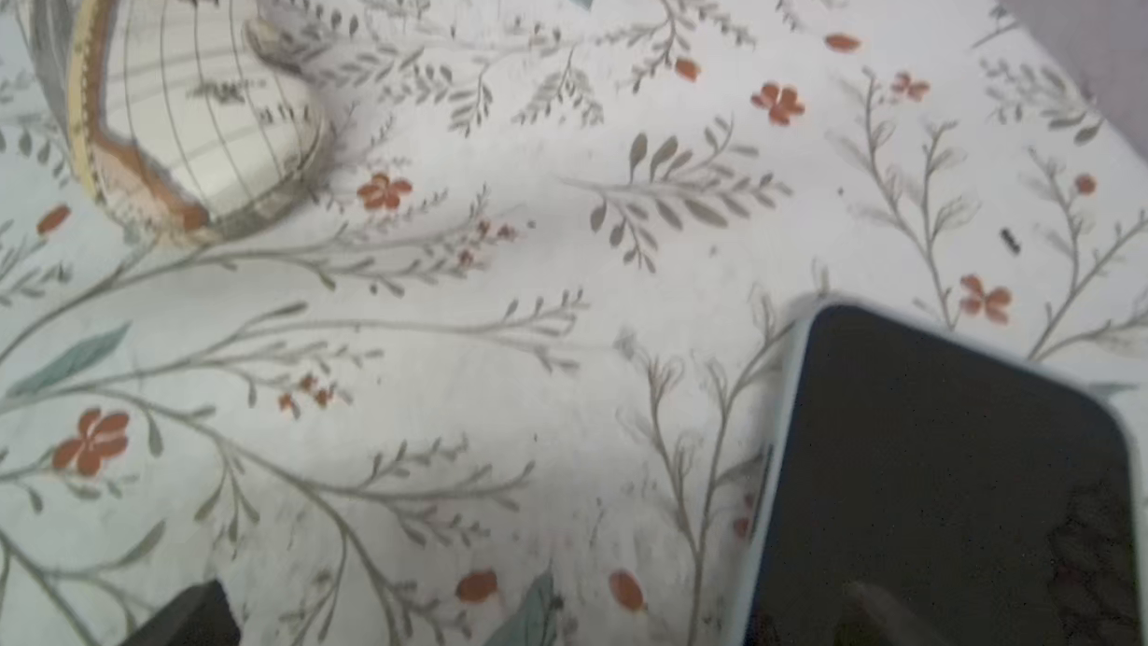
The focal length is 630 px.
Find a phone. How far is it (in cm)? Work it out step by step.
Location: (950, 477)
Edges: (743, 572), (1137, 565)
Apparent size = √((1137 - 743)² + (572 - 565)²) = 394 px
Actual size ≈ 8.3 cm
Distance from the camera = focal length · actual size / apparent size = 630 · 8.3 / 394 = 13.3 cm
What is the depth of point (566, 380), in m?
0.155
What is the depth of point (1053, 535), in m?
0.132
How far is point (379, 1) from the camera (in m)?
0.230
